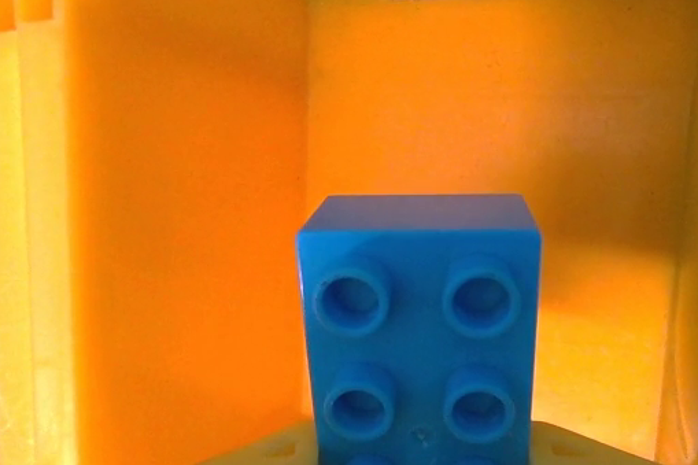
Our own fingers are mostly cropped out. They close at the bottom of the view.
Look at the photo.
[request] does the blue brick at (423, 355) fall within 6 centimeters of gripper tips
(yes/no)
[reply] Yes.
